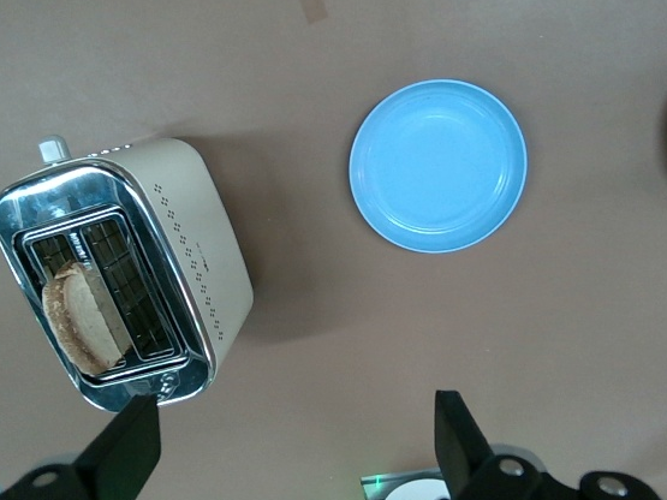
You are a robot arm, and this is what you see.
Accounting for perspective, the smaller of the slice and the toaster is the slice.
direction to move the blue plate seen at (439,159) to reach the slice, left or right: left
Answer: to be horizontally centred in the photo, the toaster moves right.
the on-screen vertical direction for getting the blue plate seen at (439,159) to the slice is down
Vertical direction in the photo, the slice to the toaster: up.
